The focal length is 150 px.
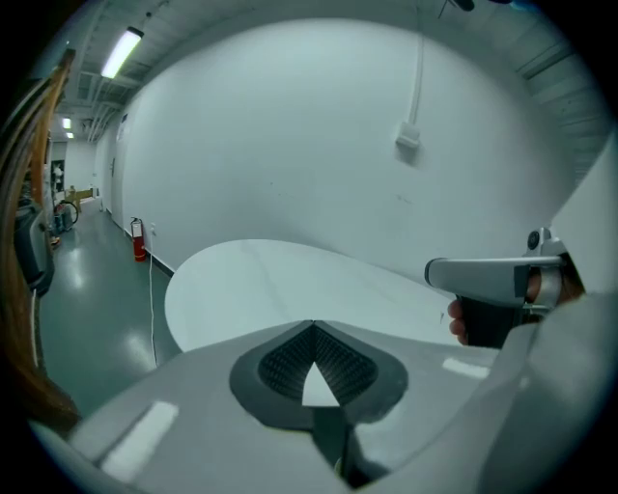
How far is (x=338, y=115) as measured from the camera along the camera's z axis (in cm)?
48.0

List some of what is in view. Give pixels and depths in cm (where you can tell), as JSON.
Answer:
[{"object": "table", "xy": [251, 281], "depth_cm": 31.1}, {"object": "red fire extinguisher", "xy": [140, 245]}]

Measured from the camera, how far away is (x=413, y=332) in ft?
0.90

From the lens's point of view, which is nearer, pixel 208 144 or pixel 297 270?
pixel 297 270

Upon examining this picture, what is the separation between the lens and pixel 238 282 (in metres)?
0.29

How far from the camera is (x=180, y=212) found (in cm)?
80.7

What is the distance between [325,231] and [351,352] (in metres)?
0.59

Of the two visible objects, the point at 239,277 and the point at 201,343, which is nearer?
the point at 201,343

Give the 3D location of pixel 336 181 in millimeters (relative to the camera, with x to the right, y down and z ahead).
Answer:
(106, -275, 569)

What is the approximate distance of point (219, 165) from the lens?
0.65 m

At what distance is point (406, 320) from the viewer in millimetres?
309

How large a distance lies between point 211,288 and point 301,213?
0.48 m

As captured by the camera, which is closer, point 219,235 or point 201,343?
point 201,343

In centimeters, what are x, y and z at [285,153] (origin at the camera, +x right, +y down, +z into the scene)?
(-11.2, -41.8, 57.5)

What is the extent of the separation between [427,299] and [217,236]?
1072mm

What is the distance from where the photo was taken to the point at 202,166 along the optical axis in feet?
2.21

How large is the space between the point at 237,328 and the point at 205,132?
3.407ft

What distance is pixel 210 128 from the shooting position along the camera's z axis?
0.60 metres
